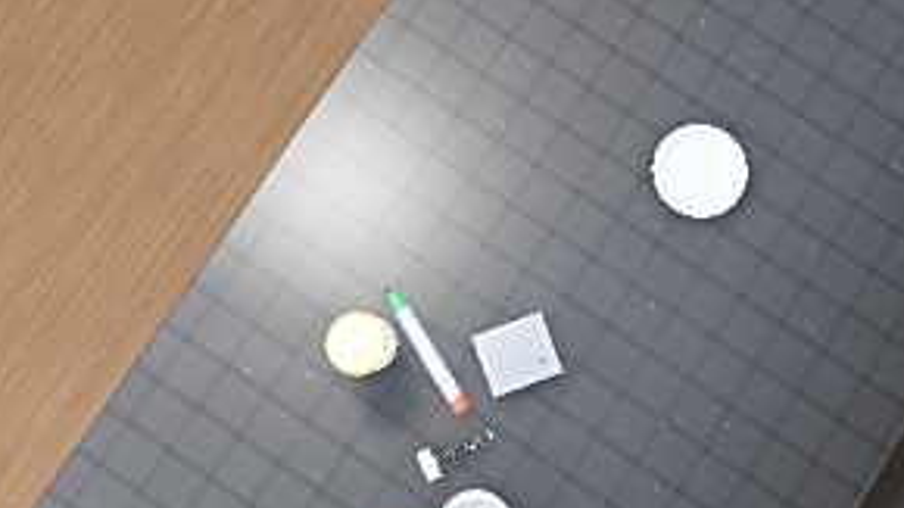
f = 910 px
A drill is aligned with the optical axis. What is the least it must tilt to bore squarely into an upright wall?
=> about 84°
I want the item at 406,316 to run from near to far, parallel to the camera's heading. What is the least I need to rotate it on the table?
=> about 37°
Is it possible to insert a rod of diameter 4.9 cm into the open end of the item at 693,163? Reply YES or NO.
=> YES
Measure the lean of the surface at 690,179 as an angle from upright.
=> about 89°
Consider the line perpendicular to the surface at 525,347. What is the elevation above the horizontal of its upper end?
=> about 89°
